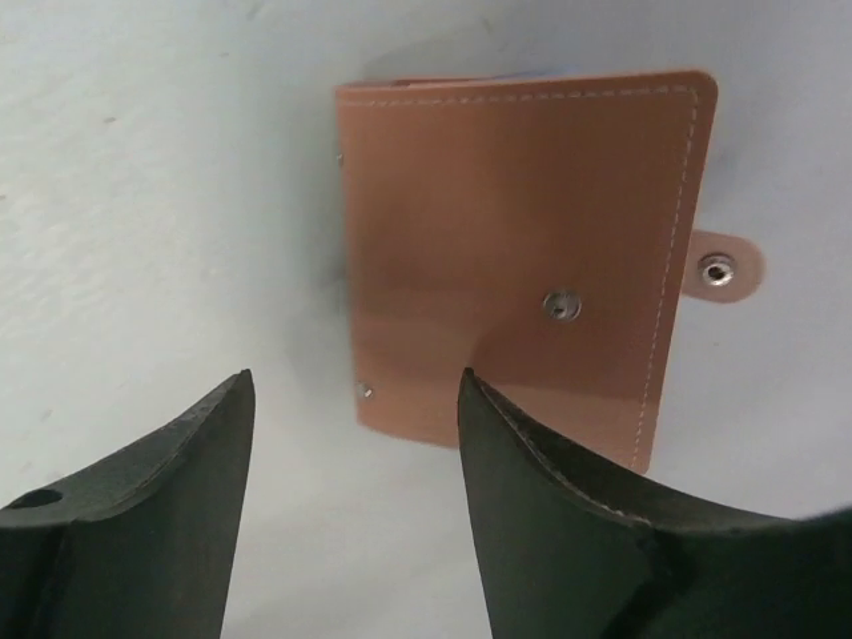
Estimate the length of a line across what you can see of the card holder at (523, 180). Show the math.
Actual size ≈ 7.7 cm
Edges: (349, 280), (684, 270)
Apparent size = √((684 − 349)² + (280 − 270)²) = 335 px
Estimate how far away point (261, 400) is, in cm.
18.8
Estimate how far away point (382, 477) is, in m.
0.22
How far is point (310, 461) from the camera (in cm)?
20.7
